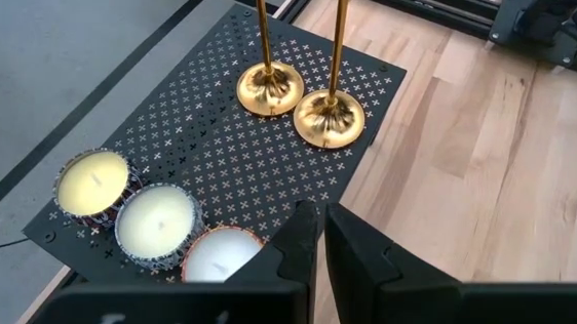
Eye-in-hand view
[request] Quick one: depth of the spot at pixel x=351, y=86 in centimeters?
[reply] 34.0 centimetres.
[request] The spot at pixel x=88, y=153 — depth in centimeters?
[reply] 27.1 centimetres.
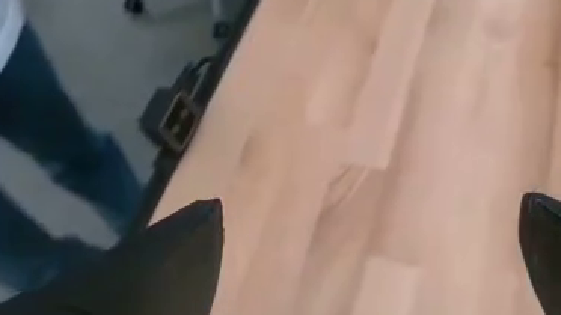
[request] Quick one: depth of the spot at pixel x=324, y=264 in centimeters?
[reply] 41.4 centimetres.
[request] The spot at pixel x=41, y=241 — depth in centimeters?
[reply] 92.8 centimetres.
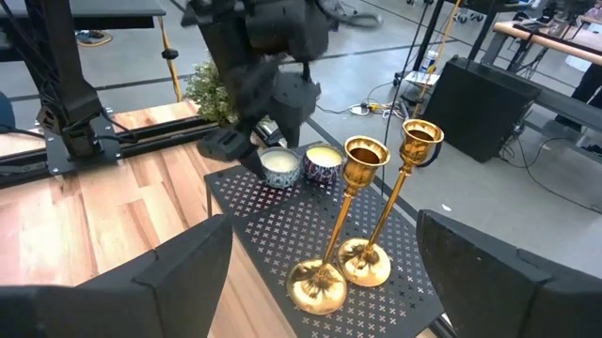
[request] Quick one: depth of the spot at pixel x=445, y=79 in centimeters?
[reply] 220.9 centimetres.
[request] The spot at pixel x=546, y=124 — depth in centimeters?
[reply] 234.2 centimetres.
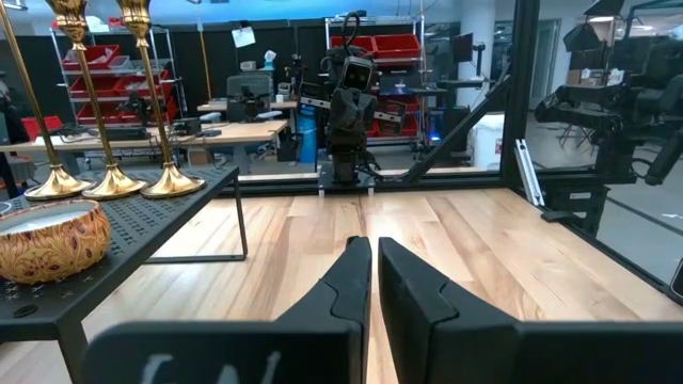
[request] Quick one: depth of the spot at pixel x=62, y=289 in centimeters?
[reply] 20.0 centimetres.
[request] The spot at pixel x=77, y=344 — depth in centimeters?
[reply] 18.8 centimetres.
